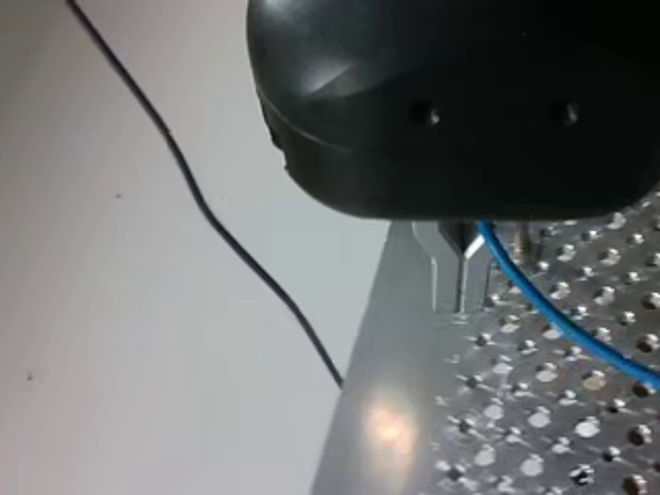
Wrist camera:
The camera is 27 centimetres above the work surface.
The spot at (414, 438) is 0 centimetres above the work surface.
